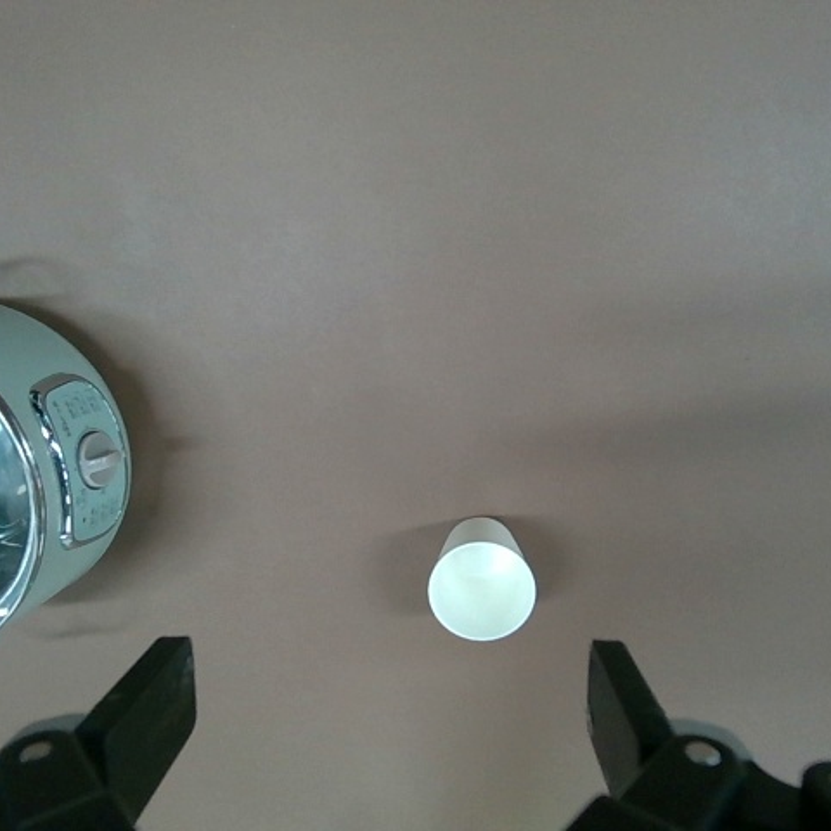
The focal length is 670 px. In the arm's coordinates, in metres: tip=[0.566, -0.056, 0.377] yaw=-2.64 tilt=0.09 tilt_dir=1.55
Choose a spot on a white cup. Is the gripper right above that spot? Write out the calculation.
White cup: pixel (483, 580)
Going straight down, the gripper lands at: (441, 422)
Gap right in the image ≈ 0.031 m
Gap up in the image ≈ -0.101 m
Image right, in the arm's axes = (cos(yaw), sin(yaw)) = (cos(-2.64), sin(-2.64)) = (-0.877, -0.481)
Image up, in the arm's axes = (-sin(yaw), cos(yaw)) = (0.481, -0.877)
Move = gap right * image right + gap up * image up = 0.031 * (-0.877, -0.481) + (-0.101) * (0.481, -0.877) = (-0.076, 0.074) m
Target = tip + move = (0.566, -0.056) + (-0.076, 0.074) = (0.490, 0.018) m
Length of the move = sqrt((-0.076)^2 + 0.074^2) = 0.106 m
Lined up (within 0.02 m)? 0.106 >= 0.02, so no
